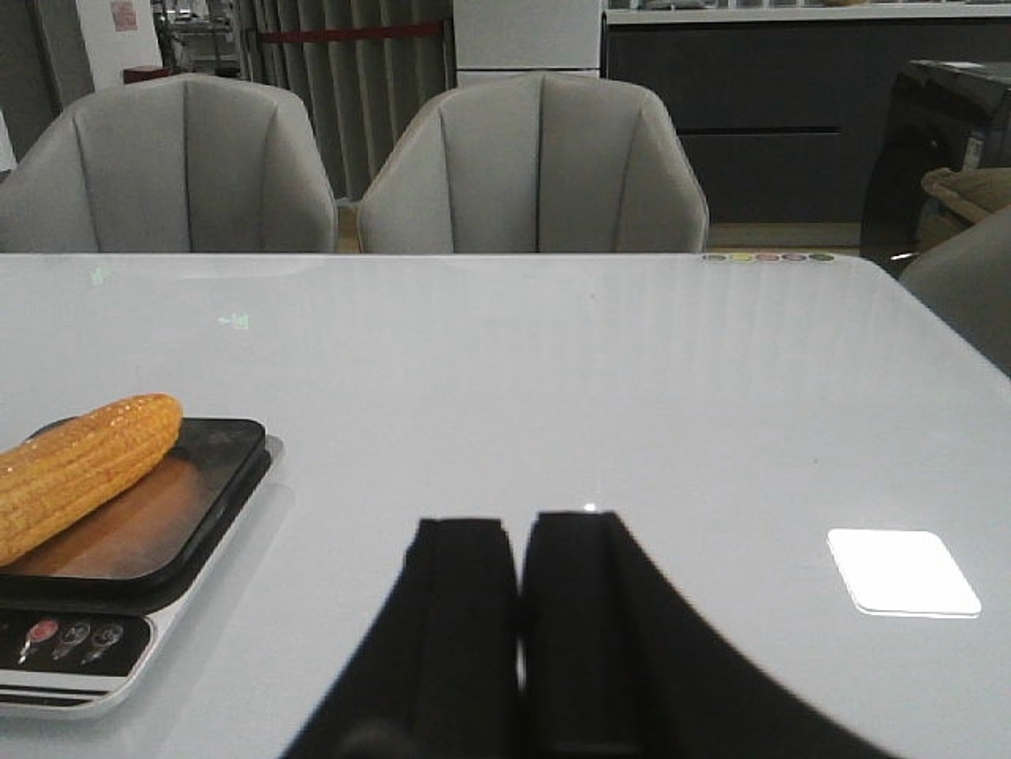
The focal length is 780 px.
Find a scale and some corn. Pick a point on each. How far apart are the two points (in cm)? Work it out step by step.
Scale: at (92, 601), depth ≈ 34.4 cm
Corn: at (82, 462), depth ≈ 37.0 cm
Offset across the image ≈ 6.0 cm
Depth offset = 37.0 - 34.4 = 2.6 cm
Straight-line distance = √(offset across the image² + depth offset²) = √(6.0² + 2.6²) = 6.5 cm
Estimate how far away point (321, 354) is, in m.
0.645
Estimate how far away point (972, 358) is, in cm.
61.0
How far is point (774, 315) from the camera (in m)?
0.699
